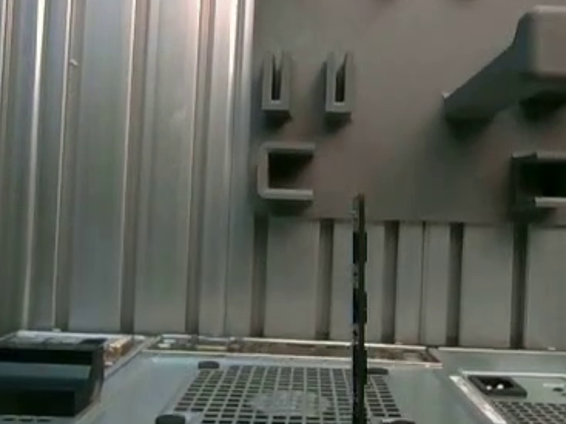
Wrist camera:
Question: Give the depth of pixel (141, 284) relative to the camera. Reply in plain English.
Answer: About 373 millimeters.

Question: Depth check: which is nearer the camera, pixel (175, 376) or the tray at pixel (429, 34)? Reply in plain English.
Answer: It looks like pixel (175, 376) is nearer.

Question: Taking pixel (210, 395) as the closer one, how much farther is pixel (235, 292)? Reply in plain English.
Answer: Close to 118 millimeters.

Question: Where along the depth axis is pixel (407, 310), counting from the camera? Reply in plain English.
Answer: Estimated at 368 millimeters.

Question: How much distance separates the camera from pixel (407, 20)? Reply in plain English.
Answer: Close to 363 millimeters.

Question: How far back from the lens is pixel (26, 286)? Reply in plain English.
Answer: Pixel (26, 286) sits about 375 millimeters away.

